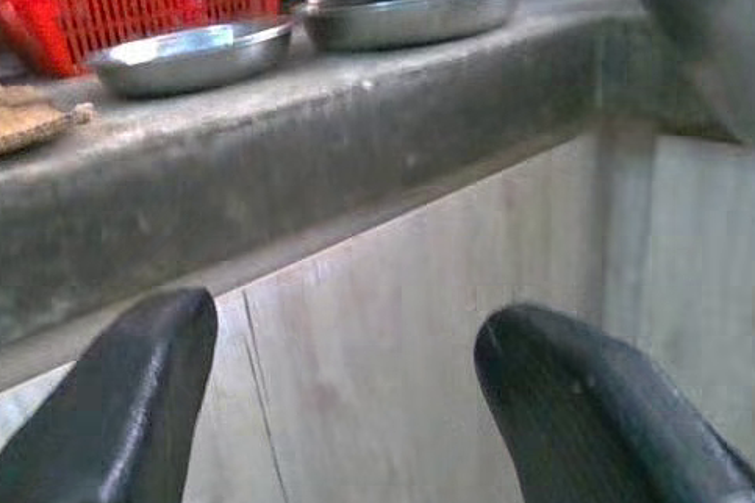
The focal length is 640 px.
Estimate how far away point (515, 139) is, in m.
0.441
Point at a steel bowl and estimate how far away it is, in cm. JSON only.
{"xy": [199, 58], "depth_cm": 39.3}
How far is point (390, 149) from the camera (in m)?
0.385
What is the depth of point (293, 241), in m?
0.368
